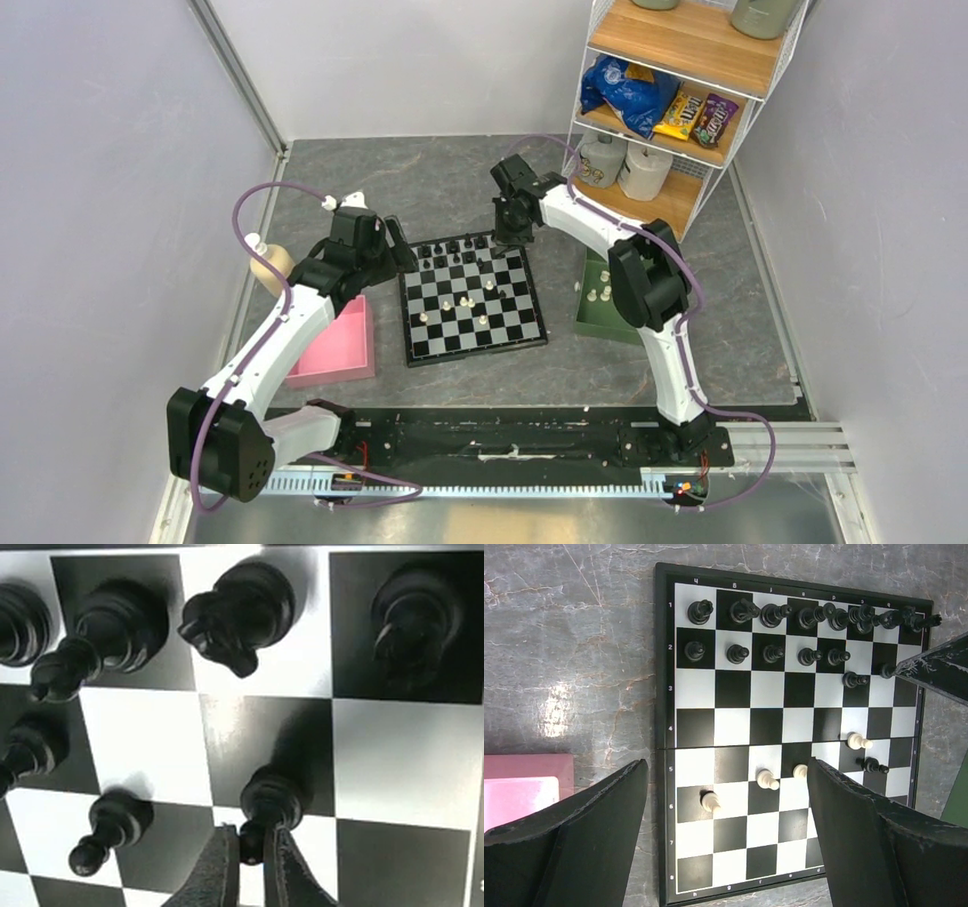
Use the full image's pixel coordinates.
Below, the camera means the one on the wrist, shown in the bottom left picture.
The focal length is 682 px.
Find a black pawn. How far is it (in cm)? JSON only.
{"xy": [270, 797], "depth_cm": 16.0}
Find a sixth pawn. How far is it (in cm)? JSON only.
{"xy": [109, 824], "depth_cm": 17.4}
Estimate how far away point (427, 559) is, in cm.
12.9
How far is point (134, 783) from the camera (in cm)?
17.7
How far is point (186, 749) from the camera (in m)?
0.17
